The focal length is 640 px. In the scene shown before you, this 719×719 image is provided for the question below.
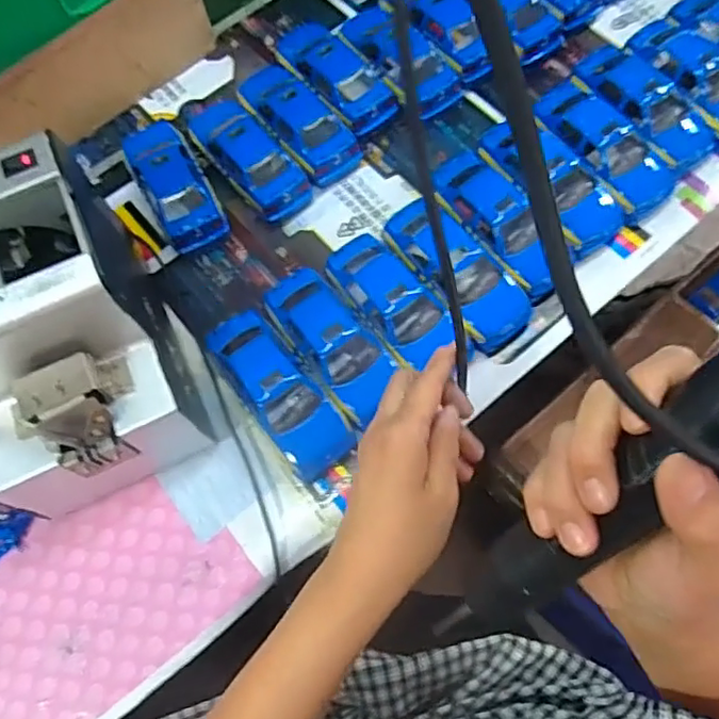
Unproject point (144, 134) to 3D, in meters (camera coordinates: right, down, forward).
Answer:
(-0.181, -0.189, 0.559)

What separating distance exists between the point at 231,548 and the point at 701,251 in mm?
619

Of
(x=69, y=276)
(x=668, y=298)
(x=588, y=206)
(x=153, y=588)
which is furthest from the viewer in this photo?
(x=668, y=298)

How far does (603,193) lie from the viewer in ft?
1.608

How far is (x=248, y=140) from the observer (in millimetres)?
520

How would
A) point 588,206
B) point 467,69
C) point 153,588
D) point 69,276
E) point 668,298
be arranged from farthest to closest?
point 668,298 > point 467,69 > point 588,206 > point 153,588 > point 69,276

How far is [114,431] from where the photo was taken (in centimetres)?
39.1

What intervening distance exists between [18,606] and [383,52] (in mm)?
509

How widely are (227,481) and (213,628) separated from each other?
0.317 ft

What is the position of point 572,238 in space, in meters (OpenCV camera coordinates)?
(0.163, -0.093, 0.485)

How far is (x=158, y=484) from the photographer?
45.9cm

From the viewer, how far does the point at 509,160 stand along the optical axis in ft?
1.647

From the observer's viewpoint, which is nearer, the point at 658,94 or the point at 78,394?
the point at 78,394

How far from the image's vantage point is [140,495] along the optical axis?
0.457 m

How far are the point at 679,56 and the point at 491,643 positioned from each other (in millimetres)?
495

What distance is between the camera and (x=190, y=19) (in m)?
0.579

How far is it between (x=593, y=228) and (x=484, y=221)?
8.8 centimetres

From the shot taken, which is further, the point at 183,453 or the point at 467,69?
the point at 467,69

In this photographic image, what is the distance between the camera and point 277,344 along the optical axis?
0.454m

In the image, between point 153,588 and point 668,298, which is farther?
point 668,298

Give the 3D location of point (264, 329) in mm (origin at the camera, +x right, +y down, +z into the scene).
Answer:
(-67, -21, 461)

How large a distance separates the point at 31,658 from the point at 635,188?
546 mm

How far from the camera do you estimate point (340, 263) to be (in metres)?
0.482
